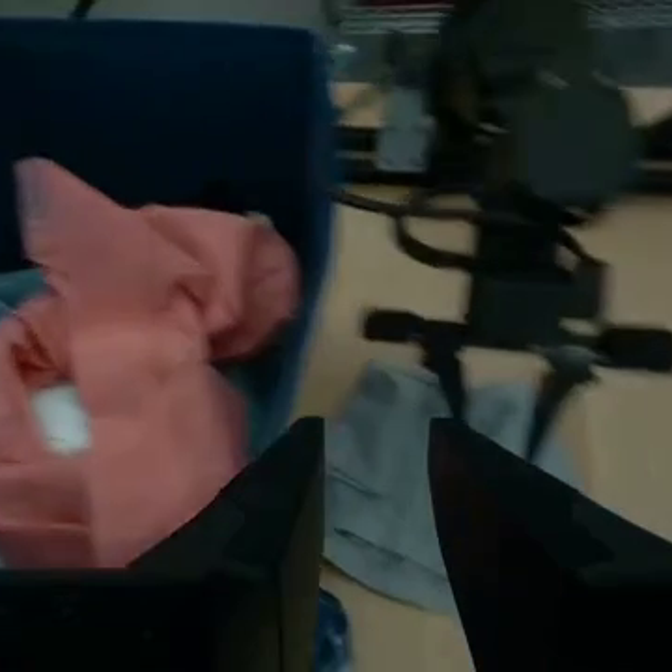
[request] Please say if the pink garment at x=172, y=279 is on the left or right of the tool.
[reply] Left.
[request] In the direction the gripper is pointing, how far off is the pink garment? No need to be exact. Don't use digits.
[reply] Twenty-two centimetres.
